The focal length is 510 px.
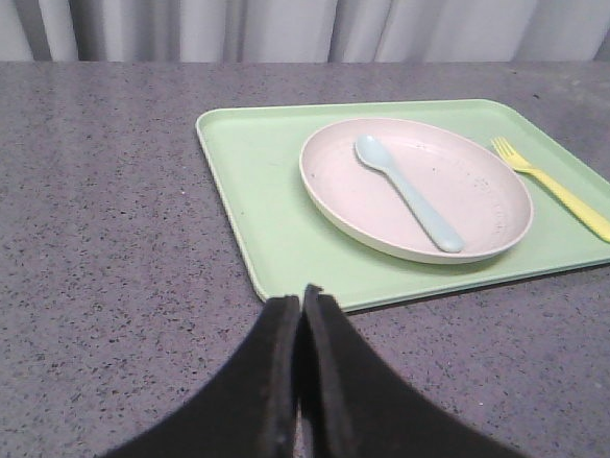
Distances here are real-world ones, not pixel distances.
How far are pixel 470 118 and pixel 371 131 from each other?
0.533 ft

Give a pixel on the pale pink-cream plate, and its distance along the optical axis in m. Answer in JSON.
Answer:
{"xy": [488, 196], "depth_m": 0.461}

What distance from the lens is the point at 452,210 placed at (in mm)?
443

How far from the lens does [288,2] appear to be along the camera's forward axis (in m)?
0.610

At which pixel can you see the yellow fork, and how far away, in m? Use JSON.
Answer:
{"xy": [559, 190], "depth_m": 0.486}

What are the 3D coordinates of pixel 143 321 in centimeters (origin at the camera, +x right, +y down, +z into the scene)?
(-9.9, 5.7, 31.6)

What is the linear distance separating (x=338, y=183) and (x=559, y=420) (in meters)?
0.241

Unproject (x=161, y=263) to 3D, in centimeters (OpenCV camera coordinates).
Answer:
(-10.0, 2.4, 35.4)

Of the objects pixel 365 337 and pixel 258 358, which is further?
pixel 365 337

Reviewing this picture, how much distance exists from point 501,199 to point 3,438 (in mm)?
399

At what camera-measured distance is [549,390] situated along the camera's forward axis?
0.324 metres

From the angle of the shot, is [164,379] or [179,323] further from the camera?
[179,323]

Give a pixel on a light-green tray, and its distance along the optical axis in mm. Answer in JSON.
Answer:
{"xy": [269, 202], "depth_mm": 420}

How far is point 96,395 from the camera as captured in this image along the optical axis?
10.87 inches

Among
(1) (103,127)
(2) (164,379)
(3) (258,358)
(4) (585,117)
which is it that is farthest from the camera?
(4) (585,117)

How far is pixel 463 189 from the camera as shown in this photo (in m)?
0.470

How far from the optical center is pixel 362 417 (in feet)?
0.229

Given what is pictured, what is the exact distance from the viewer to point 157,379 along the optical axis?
289mm

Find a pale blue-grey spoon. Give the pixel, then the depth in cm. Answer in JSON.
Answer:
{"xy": [410, 192], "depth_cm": 44.1}

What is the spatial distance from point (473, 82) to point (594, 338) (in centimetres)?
42.9

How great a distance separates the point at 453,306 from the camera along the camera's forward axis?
36.6 centimetres
